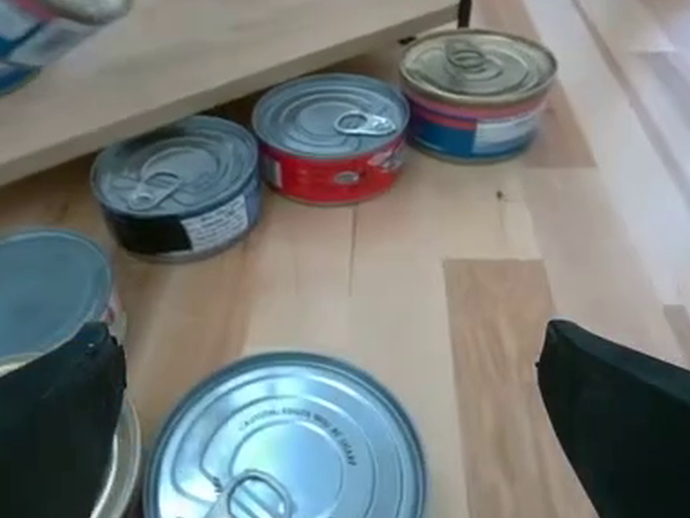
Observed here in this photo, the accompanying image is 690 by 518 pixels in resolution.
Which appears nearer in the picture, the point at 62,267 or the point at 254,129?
the point at 62,267

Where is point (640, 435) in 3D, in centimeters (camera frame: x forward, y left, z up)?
(8.5, -4.0, -2.4)

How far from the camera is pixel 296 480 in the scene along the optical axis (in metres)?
0.177

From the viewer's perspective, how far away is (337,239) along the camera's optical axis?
0.984ft

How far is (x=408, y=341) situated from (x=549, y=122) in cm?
19.6

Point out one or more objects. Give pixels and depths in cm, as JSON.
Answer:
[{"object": "silver-lidded tin", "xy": [281, 464], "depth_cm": 18.0}]

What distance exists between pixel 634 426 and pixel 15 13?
0.248 meters

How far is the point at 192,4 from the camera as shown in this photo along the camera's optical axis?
1.364 feet

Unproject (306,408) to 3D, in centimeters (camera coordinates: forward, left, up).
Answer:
(19.4, 1.3, -4.9)

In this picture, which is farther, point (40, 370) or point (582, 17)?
point (582, 17)

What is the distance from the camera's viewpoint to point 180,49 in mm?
360

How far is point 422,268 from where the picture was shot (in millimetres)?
286

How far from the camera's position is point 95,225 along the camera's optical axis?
12.21 inches

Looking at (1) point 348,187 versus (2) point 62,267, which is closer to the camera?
(2) point 62,267

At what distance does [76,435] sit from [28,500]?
13 mm

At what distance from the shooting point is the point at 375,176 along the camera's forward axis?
31.4cm

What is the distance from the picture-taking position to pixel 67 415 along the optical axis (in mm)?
78

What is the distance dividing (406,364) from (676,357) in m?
0.106
